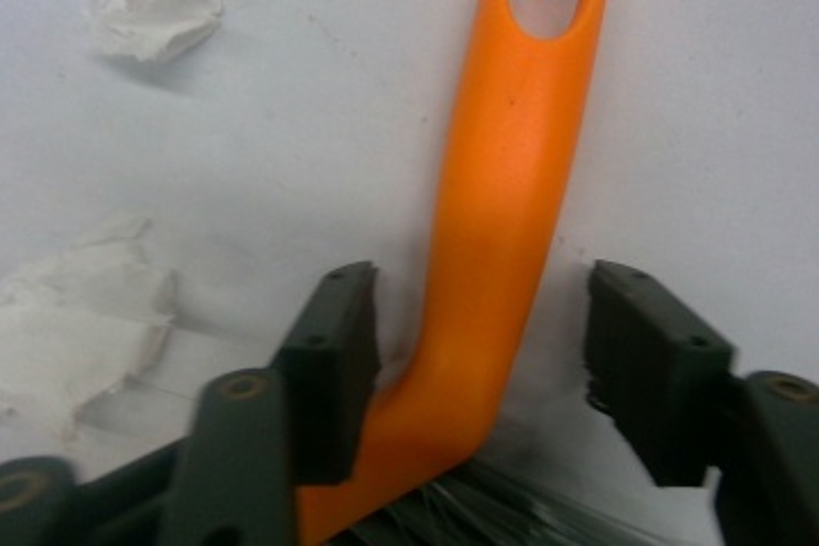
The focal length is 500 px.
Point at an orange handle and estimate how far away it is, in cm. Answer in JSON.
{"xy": [515, 130], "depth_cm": 9.0}
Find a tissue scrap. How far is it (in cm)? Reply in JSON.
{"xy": [142, 28], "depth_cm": 10.1}
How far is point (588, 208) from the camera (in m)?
0.104
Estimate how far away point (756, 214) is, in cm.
10.5
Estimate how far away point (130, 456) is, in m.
0.107
